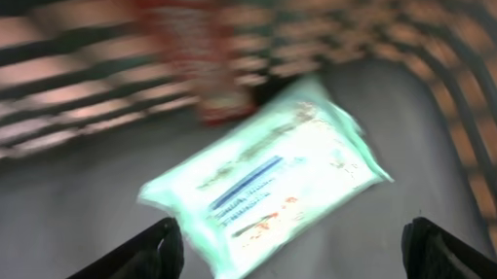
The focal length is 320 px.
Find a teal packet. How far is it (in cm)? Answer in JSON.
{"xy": [258, 186], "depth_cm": 18.0}
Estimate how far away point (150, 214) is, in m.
0.193
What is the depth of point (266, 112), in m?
0.187
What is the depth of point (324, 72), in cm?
21.5
